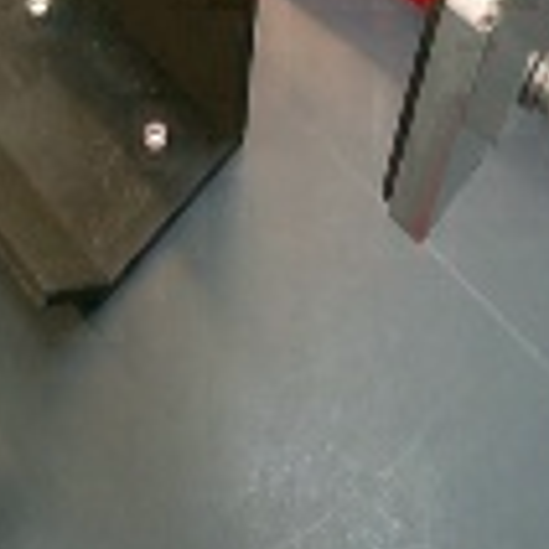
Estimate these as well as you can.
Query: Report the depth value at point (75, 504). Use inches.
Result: about 11.1 in
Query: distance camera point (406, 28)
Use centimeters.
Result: about 37.3 cm
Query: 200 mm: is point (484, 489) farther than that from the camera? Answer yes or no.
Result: yes
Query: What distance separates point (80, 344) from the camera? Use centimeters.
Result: about 30.3 cm
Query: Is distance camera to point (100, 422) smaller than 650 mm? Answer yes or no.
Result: yes
